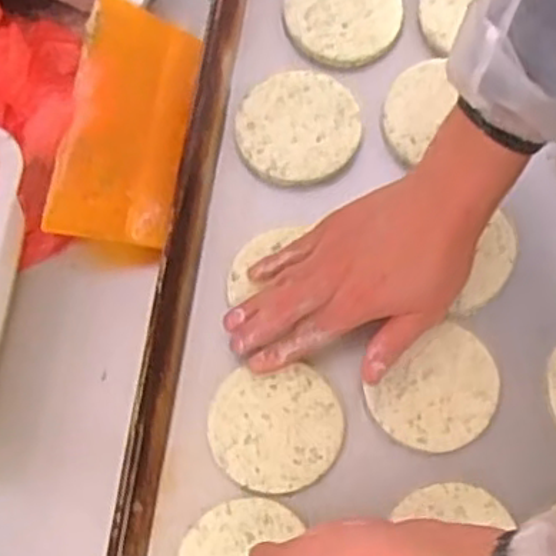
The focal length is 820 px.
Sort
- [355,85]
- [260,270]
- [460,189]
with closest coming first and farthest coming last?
[460,189] < [260,270] < [355,85]

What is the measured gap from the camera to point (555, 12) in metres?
0.449

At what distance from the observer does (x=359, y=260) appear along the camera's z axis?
0.560 meters

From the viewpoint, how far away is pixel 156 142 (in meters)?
0.642

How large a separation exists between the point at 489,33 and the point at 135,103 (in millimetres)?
281

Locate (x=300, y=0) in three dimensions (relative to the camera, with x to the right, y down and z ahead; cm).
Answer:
(1.9, -22.4, 69.5)

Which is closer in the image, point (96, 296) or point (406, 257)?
point (406, 257)

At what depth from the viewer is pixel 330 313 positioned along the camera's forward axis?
1.860ft

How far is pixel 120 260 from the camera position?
2.135 feet

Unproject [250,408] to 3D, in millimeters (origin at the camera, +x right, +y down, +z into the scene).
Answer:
(-19, 94, 585)

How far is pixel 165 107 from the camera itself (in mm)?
649

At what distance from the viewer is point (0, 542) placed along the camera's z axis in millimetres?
577

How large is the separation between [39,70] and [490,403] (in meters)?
0.407

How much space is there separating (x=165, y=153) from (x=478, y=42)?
0.852ft

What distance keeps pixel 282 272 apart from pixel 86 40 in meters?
0.229

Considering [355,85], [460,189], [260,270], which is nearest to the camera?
[460,189]

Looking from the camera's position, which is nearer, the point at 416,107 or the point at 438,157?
the point at 438,157

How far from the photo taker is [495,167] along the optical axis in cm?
52.0

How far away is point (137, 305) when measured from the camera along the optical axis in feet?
2.081

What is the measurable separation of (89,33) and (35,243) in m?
0.162

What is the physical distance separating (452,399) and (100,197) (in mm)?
294

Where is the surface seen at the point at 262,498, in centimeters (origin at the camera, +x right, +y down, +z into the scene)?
(-1.1, 15.4, 56.2)

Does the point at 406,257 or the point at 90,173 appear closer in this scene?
the point at 406,257
